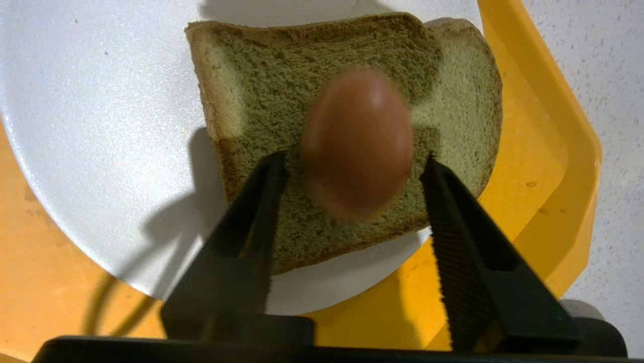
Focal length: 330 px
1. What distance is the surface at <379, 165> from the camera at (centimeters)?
Somewhere near 10.3 centimeters.
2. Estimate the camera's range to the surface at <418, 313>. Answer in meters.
0.207 meters, roughly.
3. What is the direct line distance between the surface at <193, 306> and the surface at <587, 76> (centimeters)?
About 23.9 centimeters apart.
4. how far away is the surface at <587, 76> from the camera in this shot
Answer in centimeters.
I'd estimate 19.1 centimeters.
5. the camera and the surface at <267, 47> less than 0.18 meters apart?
Yes
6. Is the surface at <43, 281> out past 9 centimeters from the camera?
Yes
